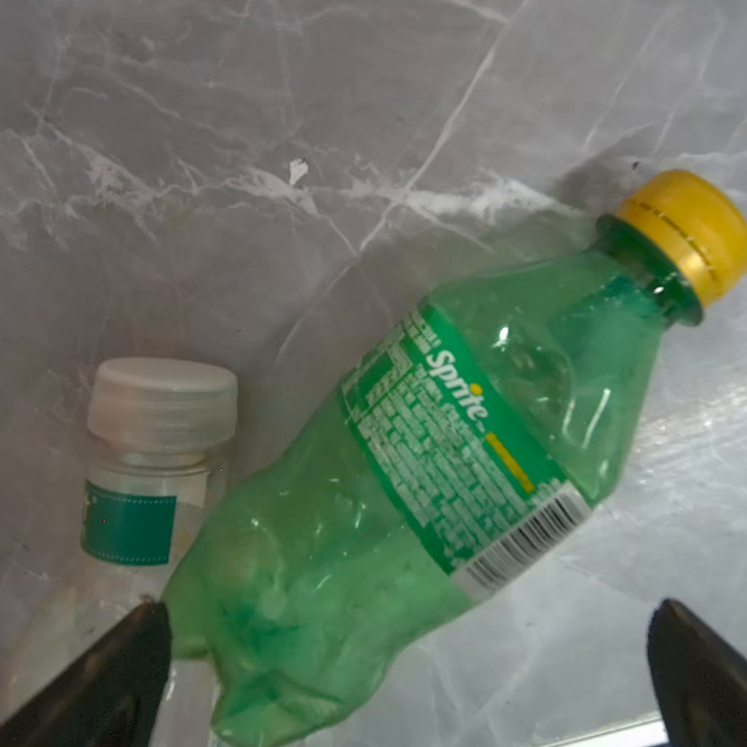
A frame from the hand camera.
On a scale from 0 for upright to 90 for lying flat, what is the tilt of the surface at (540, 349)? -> 61°.
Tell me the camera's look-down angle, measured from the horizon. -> 69°.
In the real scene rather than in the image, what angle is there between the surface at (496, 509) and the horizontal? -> 11°.
